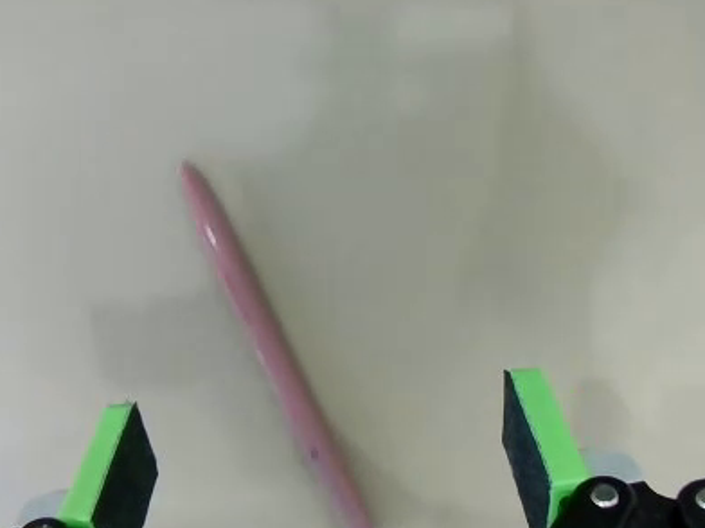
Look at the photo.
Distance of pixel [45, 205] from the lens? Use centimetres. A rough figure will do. 19 cm.
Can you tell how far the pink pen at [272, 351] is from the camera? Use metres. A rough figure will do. 0.20 m.
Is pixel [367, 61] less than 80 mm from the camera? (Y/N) N.
